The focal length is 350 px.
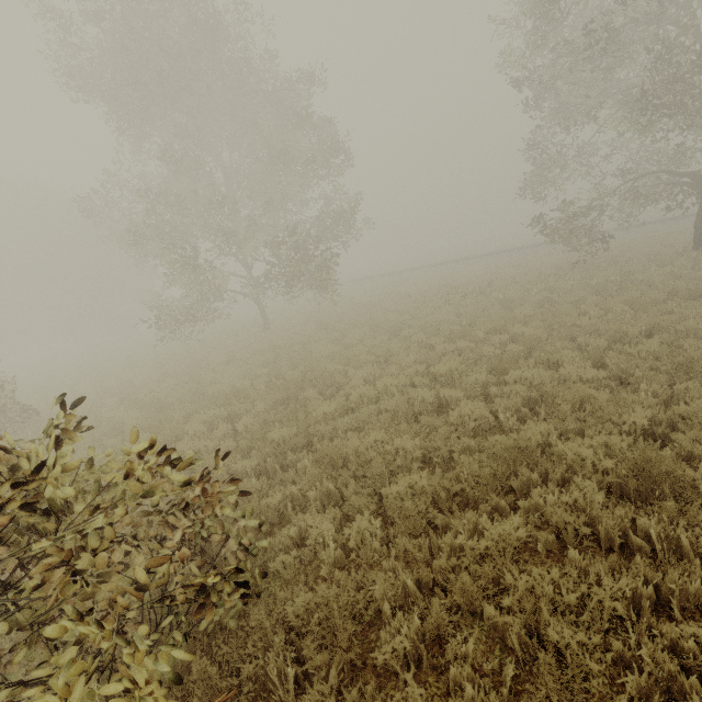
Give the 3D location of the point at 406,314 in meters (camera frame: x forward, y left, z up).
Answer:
(15.91, -2.51, 1.67)

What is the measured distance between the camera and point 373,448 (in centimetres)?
636

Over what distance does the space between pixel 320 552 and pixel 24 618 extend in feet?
9.64

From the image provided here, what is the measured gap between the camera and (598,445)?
16.0ft

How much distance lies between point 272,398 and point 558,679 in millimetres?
7461

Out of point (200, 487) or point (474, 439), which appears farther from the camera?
point (474, 439)

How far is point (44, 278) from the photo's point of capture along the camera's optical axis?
33062mm

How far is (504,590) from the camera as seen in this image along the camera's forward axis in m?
3.78

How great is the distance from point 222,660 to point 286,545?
1641 millimetres

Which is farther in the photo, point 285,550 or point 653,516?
point 285,550

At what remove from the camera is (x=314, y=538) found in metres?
4.85

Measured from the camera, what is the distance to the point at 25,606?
2.34 m

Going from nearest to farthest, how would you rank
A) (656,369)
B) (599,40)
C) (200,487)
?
(200,487) < (656,369) < (599,40)

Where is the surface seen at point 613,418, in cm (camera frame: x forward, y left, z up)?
(556, -416, -107)

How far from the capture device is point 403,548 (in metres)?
4.57

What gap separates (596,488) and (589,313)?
9.15 m

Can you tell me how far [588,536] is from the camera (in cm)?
418

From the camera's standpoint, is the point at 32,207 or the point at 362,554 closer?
the point at 362,554

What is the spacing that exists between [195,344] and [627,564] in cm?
2192

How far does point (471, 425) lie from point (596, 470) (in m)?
1.96

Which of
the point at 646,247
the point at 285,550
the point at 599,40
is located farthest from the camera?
the point at 646,247
